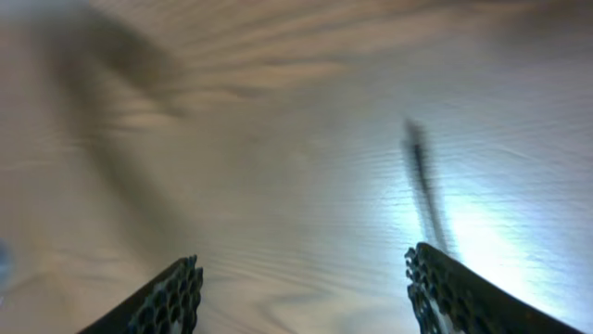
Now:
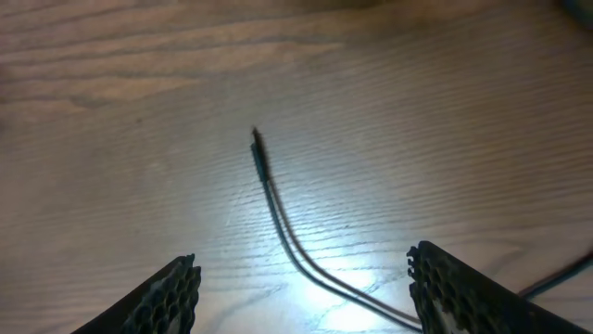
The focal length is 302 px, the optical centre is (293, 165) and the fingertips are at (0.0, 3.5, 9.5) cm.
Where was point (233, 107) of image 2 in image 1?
[382, 93]
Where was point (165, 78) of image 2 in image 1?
[311, 62]
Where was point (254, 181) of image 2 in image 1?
[401, 181]
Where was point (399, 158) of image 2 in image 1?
out of view
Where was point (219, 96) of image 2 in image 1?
[368, 80]
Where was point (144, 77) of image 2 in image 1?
[292, 62]
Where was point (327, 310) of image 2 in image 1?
out of view
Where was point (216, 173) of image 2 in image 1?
[359, 168]
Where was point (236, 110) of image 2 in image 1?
[387, 98]
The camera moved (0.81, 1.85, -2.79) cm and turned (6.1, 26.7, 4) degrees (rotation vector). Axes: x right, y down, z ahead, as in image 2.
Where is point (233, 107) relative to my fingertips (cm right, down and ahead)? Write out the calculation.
Match in image 1: (382, 93)
Lens distortion: small
Without the rotation = (382, 93) rotated by (-6.1, -26.7, -4) degrees = (234, 127)
Parallax in y = 127 - 107 = 20 px
Pixels from centre = 127 - 165 = -38 px
Depth = (focal length * move down - pixels from centre * move ahead) / parallax = (302 * 1.85 - (-38) * (-2.79)) / 20 = (558.7 - 106.02) / 20 = 452.68 / 20 = 22.6 cm
Right of the camera = (x - centre x) * depth / focal length = (233 - 293) * 22.6 / 302 = -4.5 cm
Down from the camera = (y - centre y) * depth / focal length = (107 - 165) * 22.6 / 302 = -4.3 cm
From the fingertips = (right, down, depth) - fingertips = (-4.5, -4.3, 22.6) - (0.0, 3.5, 9.5) = (-4.5, -7.8, 13.1) cm
Between the fingers? no
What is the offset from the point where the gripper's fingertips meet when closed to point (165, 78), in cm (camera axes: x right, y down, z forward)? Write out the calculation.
Match in image 1: (311, 62)
Lens distortion: small
Without the rotation = (311, 62) rotated by (-6.1, -26.7, -4) degrees = (158, 94)
Parallax in y = 94 - 78 = 16 px
Pixels from centre = 94 - 165 = -71 px
Depth = (focal length * move down - pixels from centre * move ahead) / parallax = (302 * 1.85 - (-71) * (-2.79)) / 16 = (558.7 - 198.09) / 16 = 360.61 / 16 = 22.5 cm
Right of the camera = (x - centre x) * depth / focal length = (165 - 293) * 22.5 / 302 = -9.5 cm
Down from the camera = (y - centre y) * depth / focal length = (78 - 165) * 22.5 / 302 = -6.5 cm
From the fingertips = (right, down, depth) - fingertips = (-9.5, -6.5, 22.5) - (0.0, 3.5, 9.5) = (-9.5, -10.0, 13.0) cm
Between the fingers? no
